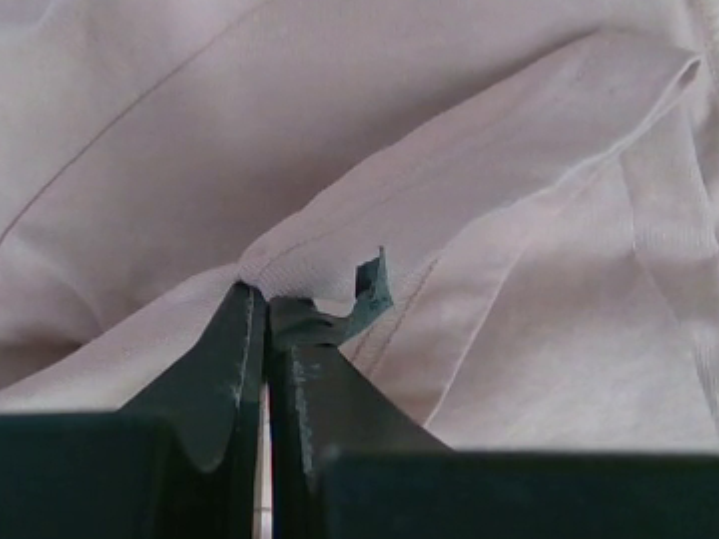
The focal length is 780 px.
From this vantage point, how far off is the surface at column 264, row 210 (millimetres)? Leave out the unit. 221
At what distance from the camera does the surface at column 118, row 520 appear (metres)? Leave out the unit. 0.033
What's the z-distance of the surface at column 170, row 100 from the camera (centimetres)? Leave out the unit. 21.3
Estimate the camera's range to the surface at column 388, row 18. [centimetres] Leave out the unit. 21.0
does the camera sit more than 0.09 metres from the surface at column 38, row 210 Yes
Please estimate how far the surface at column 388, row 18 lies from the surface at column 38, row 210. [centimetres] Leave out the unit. 11.4
